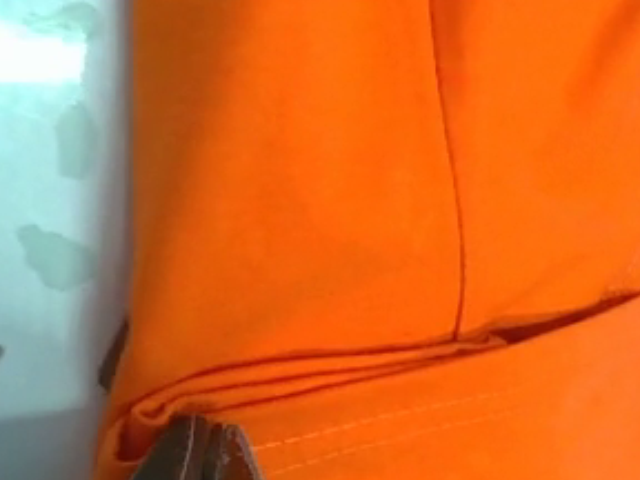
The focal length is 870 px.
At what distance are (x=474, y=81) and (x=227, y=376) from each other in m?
0.078

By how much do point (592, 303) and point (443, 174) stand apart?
0.262 ft

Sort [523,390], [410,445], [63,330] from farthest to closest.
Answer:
[523,390] > [410,445] > [63,330]

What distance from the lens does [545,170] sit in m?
0.201

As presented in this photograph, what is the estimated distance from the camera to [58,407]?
137mm

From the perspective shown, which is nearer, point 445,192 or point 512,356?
point 445,192

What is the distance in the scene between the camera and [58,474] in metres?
0.138

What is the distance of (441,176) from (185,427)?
0.240 feet

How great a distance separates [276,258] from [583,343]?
0.354 ft

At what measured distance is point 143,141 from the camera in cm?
13.8

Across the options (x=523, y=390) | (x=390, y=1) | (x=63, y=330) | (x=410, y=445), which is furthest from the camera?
(x=523, y=390)

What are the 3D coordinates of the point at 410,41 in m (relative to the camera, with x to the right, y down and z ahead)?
(0.016, -0.037, 0.165)

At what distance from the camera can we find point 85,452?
14.1 cm

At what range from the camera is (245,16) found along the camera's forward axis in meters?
0.138

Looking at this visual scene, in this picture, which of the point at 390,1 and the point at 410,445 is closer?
the point at 390,1

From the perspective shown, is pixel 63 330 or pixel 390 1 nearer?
pixel 63 330

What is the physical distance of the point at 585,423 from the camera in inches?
9.11

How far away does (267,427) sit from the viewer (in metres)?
0.154

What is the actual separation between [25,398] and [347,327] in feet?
0.203

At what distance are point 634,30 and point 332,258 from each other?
109 mm

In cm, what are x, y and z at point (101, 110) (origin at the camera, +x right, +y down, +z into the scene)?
(-3.4, -2.0, 13.4)

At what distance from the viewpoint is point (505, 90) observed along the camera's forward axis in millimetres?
186

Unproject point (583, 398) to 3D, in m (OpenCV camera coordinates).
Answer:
(0.068, 0.042, 0.228)
